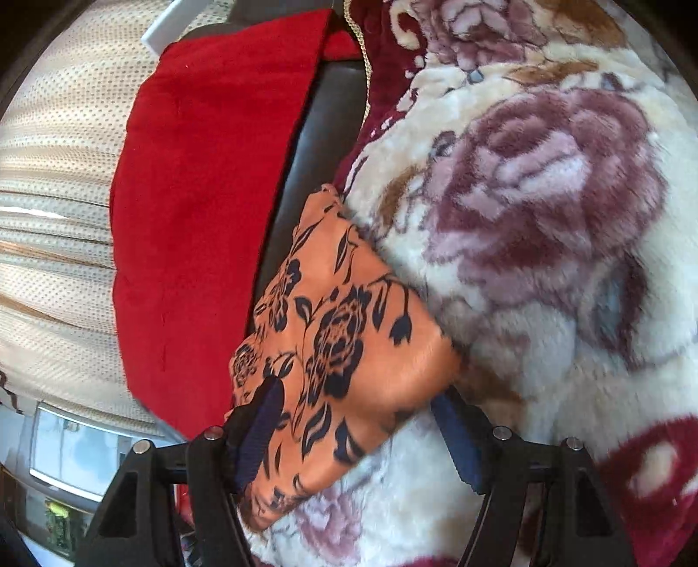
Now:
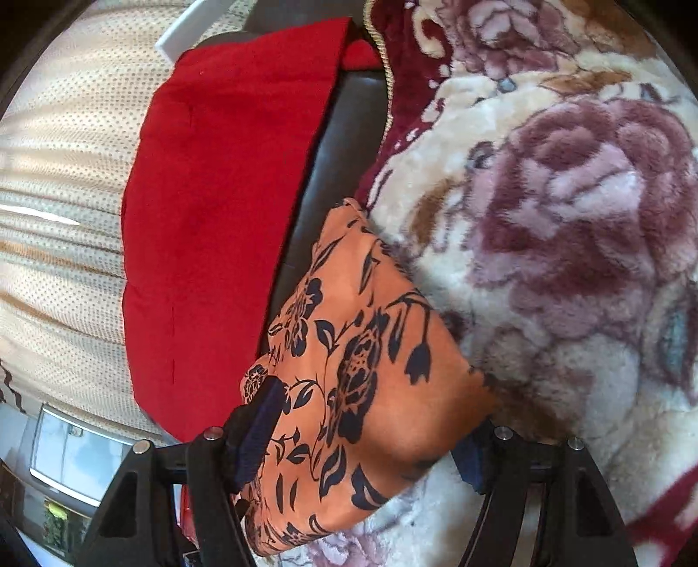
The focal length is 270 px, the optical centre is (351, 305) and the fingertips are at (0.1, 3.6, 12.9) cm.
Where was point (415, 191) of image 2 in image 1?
[385, 177]
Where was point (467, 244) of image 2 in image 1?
[424, 224]
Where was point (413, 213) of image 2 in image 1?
[381, 197]
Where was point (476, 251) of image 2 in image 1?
[431, 231]
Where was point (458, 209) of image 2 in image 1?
[418, 193]
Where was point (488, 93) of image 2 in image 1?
[458, 84]
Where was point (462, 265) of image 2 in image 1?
[419, 243]
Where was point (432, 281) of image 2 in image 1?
[395, 258]
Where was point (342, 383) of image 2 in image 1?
[322, 350]
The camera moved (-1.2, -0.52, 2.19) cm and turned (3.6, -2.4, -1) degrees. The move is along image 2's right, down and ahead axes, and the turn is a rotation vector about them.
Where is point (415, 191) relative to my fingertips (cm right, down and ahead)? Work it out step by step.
Match in image 1: (385, 177)
Lens distortion: too large to triangulate
Depth by eye ≈ 21.2 cm
Right of the camera ≈ 5.5 cm
Down from the camera ≈ -9.8 cm
Offset = (right, down, depth) - fingertips = (5.5, -9.8, 21.2) - (0.1, 3.6, 12.9) = (5.4, -13.4, 8.3) cm
If I closed now, would that point be between the fingertips? no
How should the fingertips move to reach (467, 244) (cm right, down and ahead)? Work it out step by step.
Match in image 1: (424, 224)
Lens distortion: too large to triangulate
Depth by eye ≈ 14.2 cm
Right of the camera ≈ 6.7 cm
Down from the camera ≈ -3.5 cm
Offset = (right, down, depth) - fingertips = (6.7, -3.5, 14.2) - (0.1, 3.6, 12.9) = (6.6, -7.1, 1.3) cm
If I closed now, would that point be between the fingertips? no
